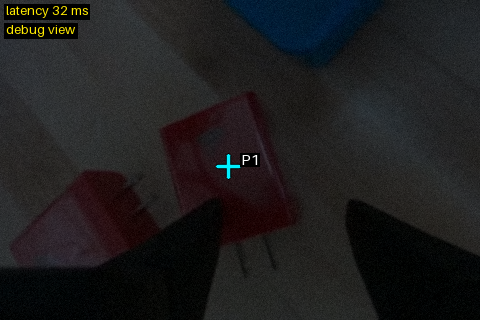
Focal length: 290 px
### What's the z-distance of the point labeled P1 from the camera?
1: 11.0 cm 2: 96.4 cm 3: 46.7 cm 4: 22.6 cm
1

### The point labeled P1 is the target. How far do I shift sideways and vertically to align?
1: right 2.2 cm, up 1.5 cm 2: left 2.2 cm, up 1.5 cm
2

